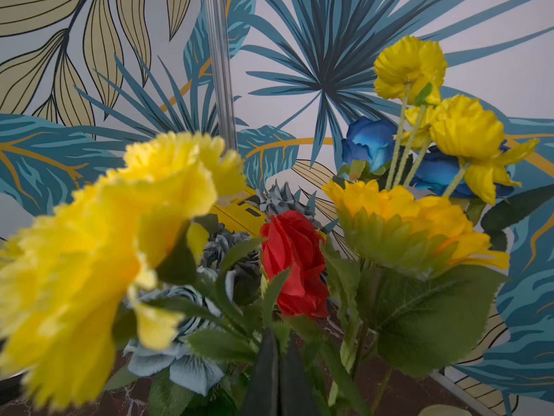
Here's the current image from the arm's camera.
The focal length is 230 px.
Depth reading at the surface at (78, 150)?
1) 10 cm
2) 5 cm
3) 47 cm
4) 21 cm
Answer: 3
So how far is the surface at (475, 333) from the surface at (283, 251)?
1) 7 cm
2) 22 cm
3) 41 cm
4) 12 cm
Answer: 4
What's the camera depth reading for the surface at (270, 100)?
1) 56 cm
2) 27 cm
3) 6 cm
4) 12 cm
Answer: 1
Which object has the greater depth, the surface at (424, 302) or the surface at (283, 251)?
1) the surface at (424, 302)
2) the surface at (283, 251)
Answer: 2
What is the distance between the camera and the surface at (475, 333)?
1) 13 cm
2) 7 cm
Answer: 1
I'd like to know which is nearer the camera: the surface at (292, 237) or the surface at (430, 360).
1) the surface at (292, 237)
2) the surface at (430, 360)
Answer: 2
